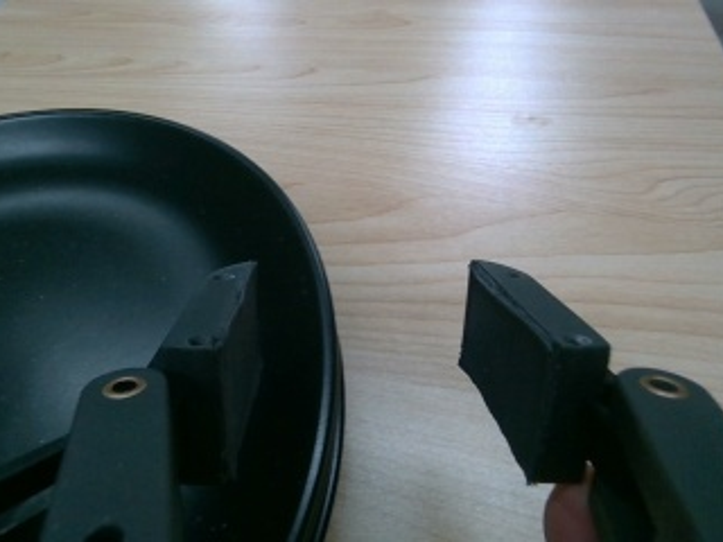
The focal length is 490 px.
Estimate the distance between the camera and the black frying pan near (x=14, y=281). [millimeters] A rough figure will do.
171mm
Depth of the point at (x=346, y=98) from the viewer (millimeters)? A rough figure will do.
259mm
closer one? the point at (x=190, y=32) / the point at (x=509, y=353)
the point at (x=509, y=353)
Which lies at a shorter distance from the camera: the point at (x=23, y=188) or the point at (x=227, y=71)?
the point at (x=23, y=188)
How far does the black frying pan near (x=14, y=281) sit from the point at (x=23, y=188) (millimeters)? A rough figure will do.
41mm
